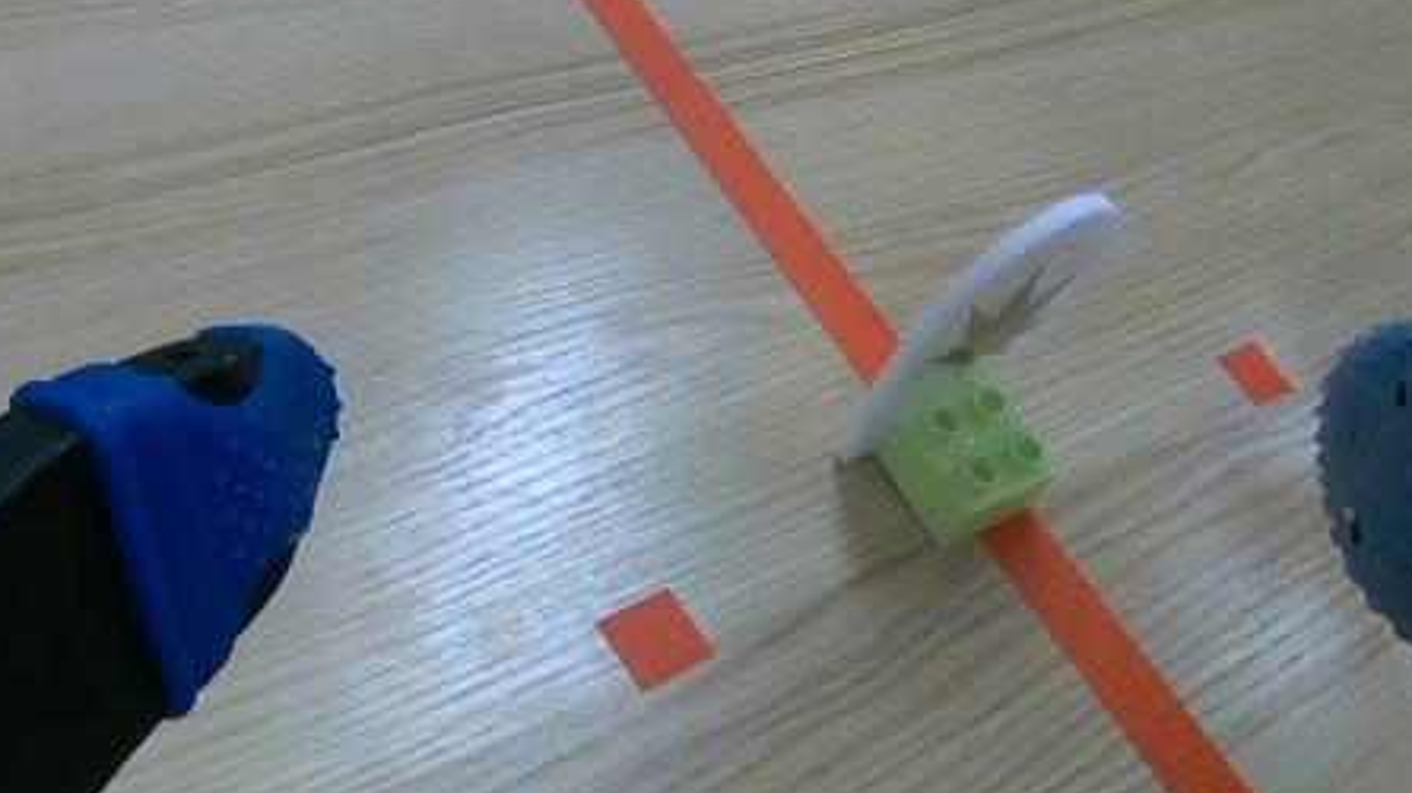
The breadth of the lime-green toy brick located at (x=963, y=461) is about 0.04 m.
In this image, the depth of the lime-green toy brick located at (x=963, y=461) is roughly 0.31 m.
